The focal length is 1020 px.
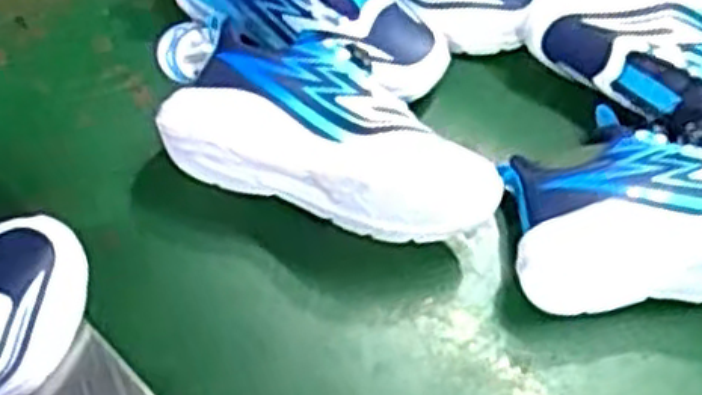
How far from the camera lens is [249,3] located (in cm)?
74.5

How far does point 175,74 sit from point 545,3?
0.930 feet

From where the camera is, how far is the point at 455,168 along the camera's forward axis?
660 millimetres

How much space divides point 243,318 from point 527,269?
0.627 feet

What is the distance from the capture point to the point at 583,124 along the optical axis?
2.526 ft

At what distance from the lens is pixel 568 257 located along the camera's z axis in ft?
2.216

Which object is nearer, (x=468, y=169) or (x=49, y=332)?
(x=49, y=332)

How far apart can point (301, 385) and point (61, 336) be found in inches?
6.20

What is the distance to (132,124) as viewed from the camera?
0.739 m

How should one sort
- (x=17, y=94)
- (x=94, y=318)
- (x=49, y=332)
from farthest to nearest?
1. (x=17, y=94)
2. (x=94, y=318)
3. (x=49, y=332)

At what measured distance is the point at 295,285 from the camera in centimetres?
70.1

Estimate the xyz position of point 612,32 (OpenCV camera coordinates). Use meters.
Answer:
(0.182, -0.116, 0.718)

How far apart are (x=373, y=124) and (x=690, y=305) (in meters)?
0.254

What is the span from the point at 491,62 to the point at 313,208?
18.6 cm

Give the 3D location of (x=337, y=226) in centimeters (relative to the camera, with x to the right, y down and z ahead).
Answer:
(-1.0, 2.1, 71.9)

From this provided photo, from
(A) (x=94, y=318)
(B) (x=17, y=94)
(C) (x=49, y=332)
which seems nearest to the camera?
(C) (x=49, y=332)

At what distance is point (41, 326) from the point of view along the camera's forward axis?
586 mm

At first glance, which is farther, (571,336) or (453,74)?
(453,74)

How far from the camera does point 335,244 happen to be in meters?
0.717

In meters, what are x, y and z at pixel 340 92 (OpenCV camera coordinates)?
(-0.007, -0.070, 0.678)

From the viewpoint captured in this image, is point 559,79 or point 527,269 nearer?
point 527,269

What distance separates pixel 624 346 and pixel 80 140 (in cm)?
40.4

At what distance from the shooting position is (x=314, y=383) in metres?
0.664
